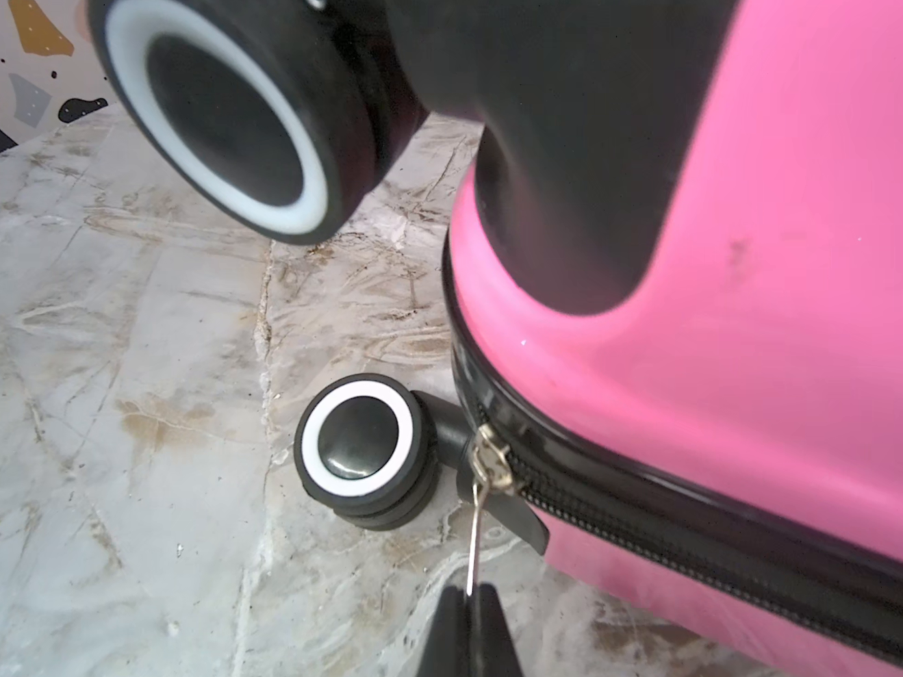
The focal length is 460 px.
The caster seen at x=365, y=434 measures 6.5 centimetres across.
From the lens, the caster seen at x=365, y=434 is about 19.3 centimetres away.
